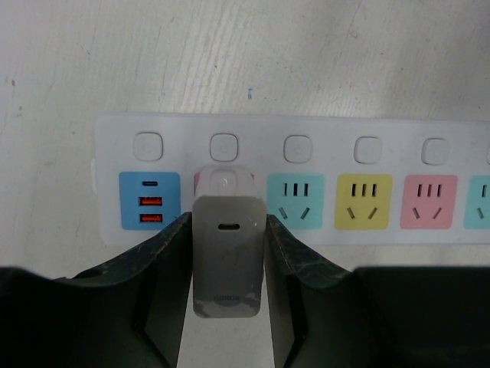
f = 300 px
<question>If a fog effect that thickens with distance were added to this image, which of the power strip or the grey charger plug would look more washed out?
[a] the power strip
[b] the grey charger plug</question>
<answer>a</answer>
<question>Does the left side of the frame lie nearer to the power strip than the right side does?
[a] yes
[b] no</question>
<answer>b</answer>
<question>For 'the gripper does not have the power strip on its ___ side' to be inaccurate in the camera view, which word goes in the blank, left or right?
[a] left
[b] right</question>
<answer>b</answer>
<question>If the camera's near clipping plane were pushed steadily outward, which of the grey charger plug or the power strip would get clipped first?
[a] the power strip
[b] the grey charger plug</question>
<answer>b</answer>
